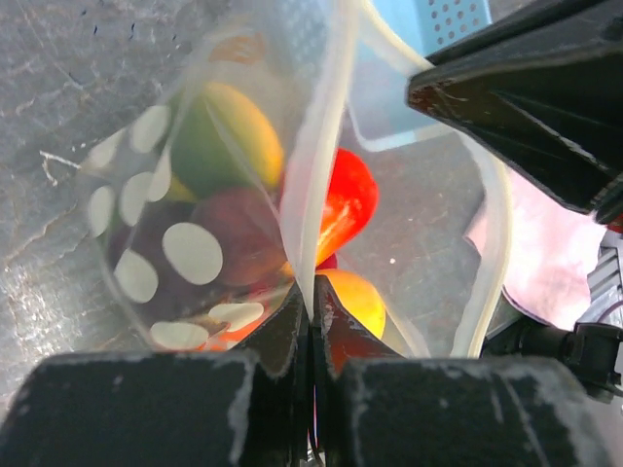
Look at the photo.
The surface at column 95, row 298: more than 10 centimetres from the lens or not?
Yep.

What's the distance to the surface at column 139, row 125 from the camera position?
Roughly 30.4 centimetres.

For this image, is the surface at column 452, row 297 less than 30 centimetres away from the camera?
Nope.

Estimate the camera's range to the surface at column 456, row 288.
Roughly 48.9 centimetres.

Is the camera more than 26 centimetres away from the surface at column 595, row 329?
Yep.

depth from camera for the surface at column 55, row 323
Roughly 27.9 centimetres.

